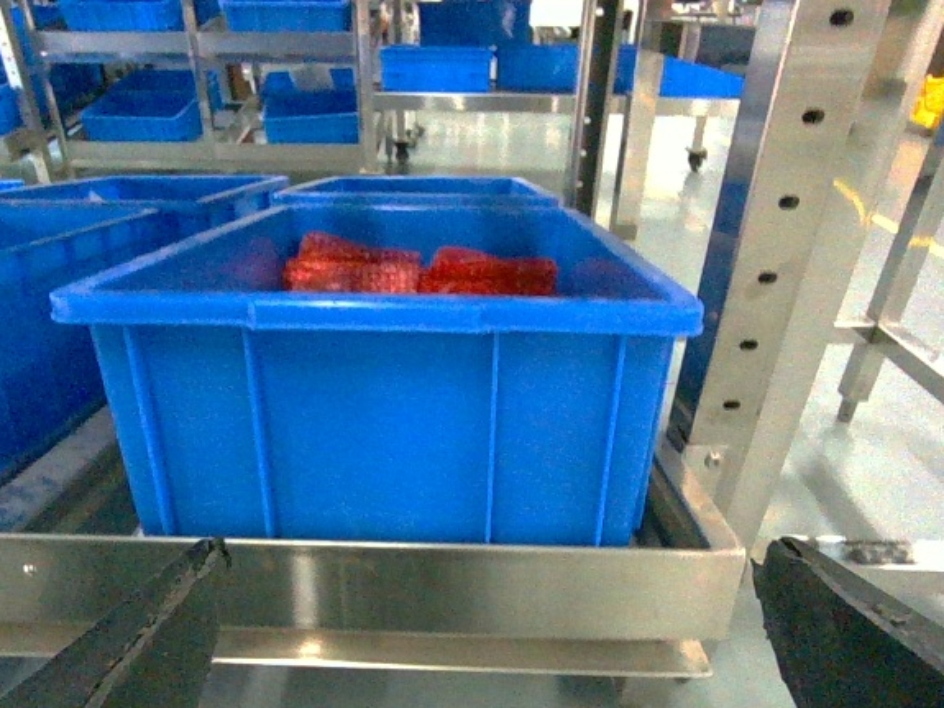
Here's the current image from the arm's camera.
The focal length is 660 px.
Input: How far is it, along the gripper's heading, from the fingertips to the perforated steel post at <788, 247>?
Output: 342 millimeters.
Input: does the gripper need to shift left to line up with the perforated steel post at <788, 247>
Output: No.
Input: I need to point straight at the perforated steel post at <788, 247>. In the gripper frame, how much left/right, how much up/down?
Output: Right 214 millimeters, then down 51 millimeters.
